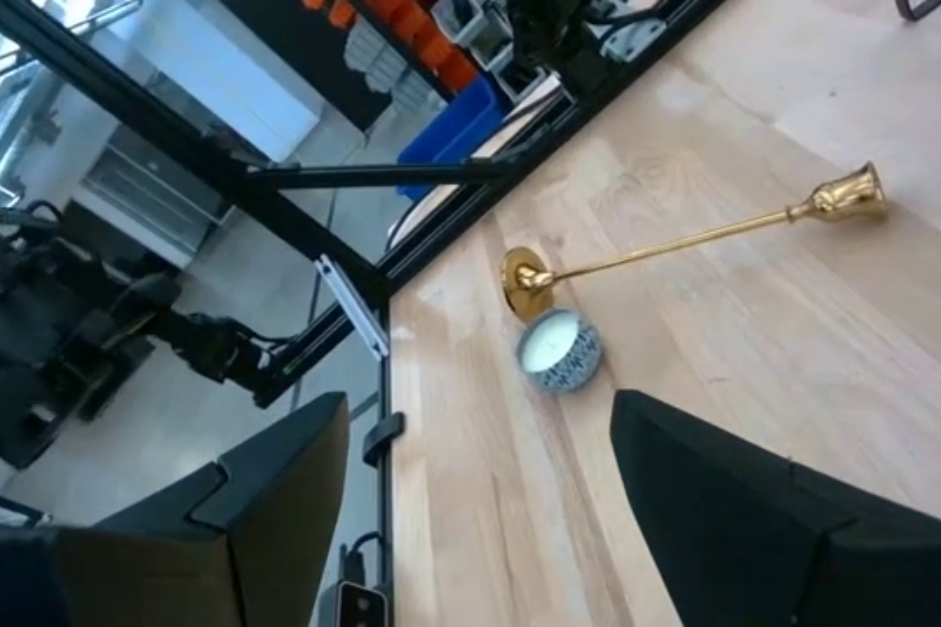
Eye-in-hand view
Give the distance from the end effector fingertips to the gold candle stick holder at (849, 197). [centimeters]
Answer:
The fingertips are 32 centimeters from the gold candle stick holder.
